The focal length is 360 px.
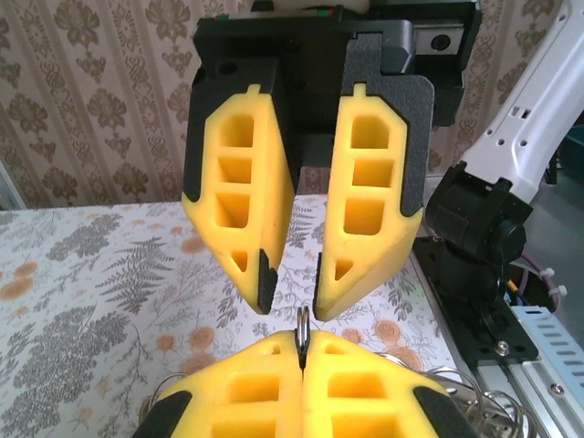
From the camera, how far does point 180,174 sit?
0.680 metres

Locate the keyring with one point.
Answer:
[301, 321]

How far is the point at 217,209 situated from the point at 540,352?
38.7cm

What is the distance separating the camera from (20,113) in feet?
2.021

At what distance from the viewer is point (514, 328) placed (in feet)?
1.201

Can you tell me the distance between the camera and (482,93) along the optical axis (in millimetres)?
608

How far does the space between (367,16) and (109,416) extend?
0.372 metres

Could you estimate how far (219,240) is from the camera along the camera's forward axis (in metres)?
0.101

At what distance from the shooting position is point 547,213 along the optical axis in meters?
0.550

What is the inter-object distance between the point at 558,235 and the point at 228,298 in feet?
1.542

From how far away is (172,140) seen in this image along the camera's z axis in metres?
0.642

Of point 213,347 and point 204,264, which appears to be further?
point 204,264

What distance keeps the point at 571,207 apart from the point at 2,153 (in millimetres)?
998

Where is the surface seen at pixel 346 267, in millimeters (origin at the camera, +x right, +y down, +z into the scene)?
(14, 13, 98)

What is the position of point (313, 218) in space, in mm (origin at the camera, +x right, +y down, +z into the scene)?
(30, -2, 574)

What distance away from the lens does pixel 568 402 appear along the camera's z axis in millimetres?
308

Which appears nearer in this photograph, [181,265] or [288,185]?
[288,185]

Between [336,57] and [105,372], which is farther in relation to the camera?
[105,372]
